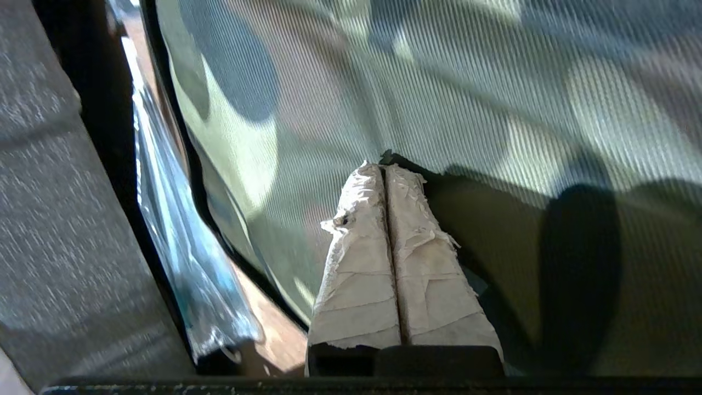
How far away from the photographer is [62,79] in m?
0.489

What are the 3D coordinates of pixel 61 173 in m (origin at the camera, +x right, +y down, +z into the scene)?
(-0.436, -0.038, 0.529)

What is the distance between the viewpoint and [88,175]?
0.555m

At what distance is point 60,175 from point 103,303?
227 mm

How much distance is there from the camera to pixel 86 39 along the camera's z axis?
0.531m

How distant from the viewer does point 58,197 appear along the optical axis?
530 millimetres

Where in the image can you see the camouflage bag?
(466, 82)

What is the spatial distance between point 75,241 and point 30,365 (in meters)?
0.197

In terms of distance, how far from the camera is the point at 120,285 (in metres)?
0.620

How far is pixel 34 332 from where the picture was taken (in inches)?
21.18

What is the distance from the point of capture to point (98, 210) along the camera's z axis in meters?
0.574

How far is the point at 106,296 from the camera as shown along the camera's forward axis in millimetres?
604

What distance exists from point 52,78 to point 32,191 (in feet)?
0.539

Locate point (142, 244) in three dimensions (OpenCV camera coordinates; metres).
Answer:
(-0.381, 0.084, 0.643)

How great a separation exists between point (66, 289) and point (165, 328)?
197 millimetres
